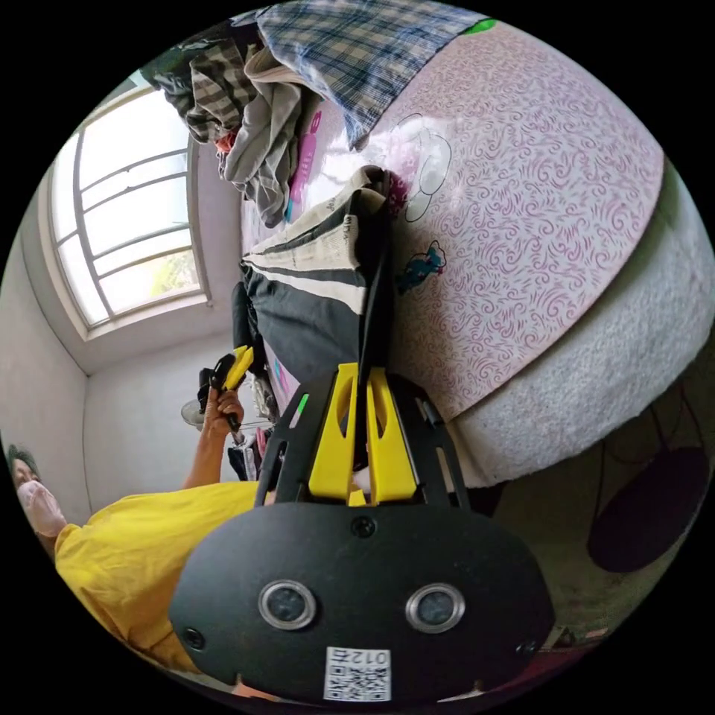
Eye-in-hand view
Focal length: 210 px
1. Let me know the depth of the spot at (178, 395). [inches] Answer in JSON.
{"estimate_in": 77.3}
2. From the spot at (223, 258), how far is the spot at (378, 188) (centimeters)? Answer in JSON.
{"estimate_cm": 262.4}
